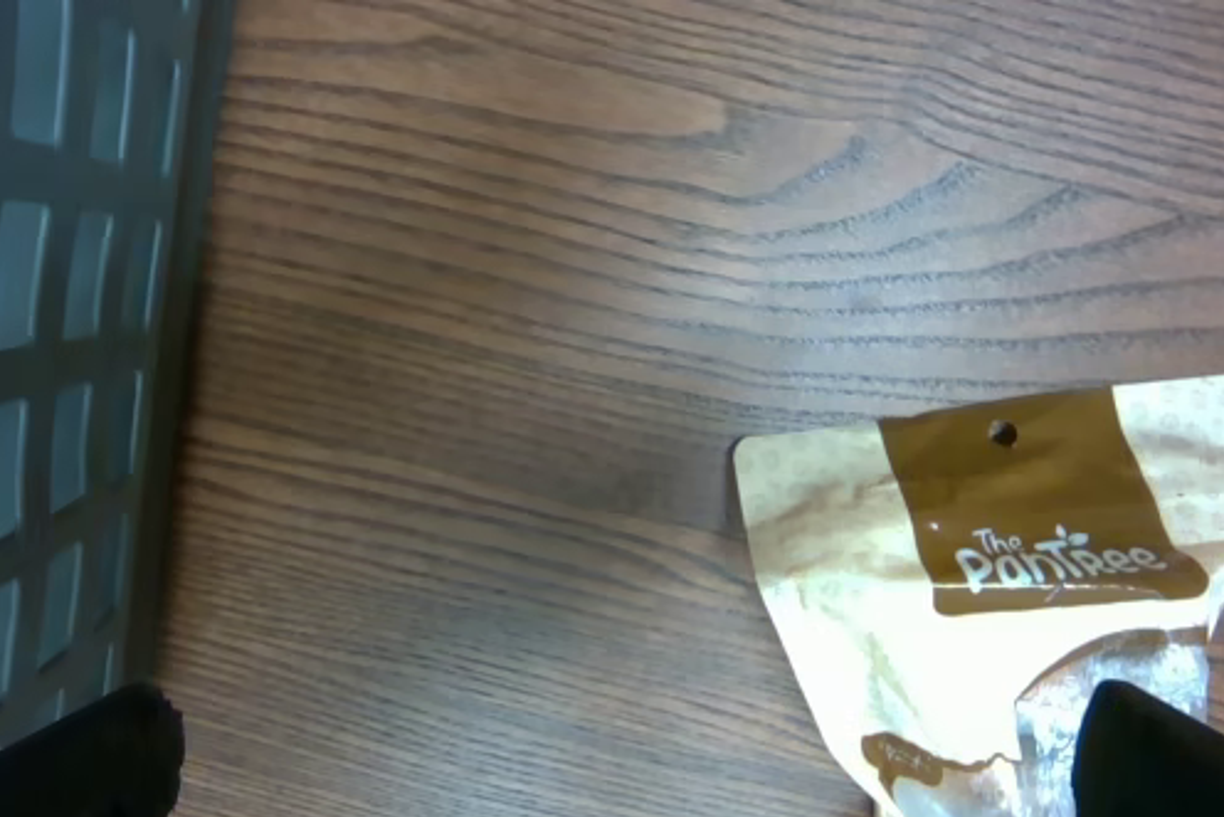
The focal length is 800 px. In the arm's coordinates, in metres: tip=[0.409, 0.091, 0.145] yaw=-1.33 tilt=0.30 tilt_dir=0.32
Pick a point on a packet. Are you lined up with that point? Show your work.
Packet: at (1010, 546)
Spot straight below the gripper: (620, 481)
Offset right in the picture ≈ 0.105 m
Offset up in the picture ≈ -0.010 m
Picture right, in the arm's axes = (cos(yaw), sin(yaw)) = (cos(-1.33), sin(-1.33)) = (0.238, -0.971)
Picture up, in the arm's axes = (-sin(yaw), cos(yaw)) = (0.971, 0.238)
Move = offset right × picture right + offset up × picture up = 0.105 × (0.238, -0.971) + (-0.010) × (0.971, 0.238) = (0.015, -0.104) m
Target = tip + move = (0.409, 0.091) + (0.015, -0.104) = (0.424, -0.013) m
Length of the move = √(0.015² + (-0.104)²) = 0.105 m
Lined up (within 0.02 m)? 0.105 ≥ 0.02, so no
